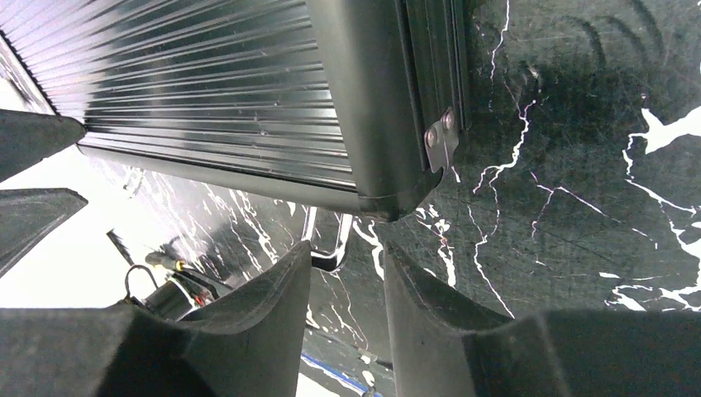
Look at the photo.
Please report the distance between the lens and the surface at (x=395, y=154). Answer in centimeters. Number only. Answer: 9.7
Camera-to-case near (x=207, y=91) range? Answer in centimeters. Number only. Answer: 12.7
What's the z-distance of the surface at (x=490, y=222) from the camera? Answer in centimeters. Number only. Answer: 16.3
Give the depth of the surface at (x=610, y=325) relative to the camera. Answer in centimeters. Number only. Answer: 3.3
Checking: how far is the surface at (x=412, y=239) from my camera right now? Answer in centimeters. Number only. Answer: 20.2
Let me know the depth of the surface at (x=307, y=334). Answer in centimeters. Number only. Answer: 39.4
